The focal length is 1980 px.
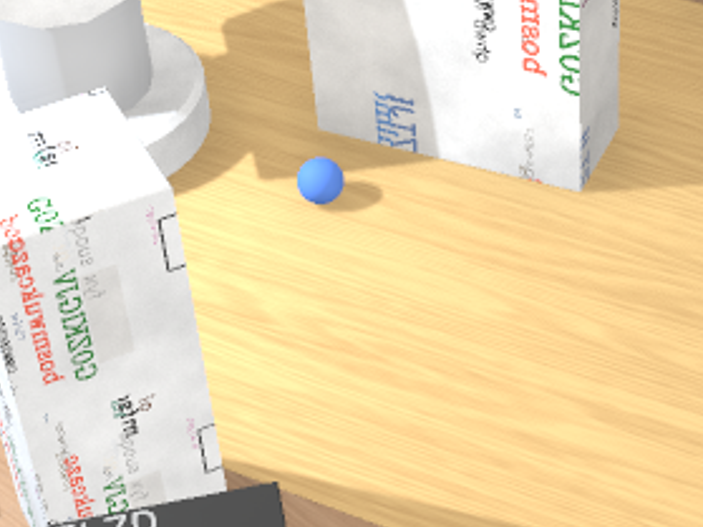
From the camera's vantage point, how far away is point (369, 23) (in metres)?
1.053

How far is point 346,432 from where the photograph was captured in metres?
0.947

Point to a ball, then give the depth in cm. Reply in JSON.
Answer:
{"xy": [321, 180], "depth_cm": 105.6}

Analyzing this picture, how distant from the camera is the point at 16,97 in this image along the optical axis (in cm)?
108.9

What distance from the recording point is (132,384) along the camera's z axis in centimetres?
81.0
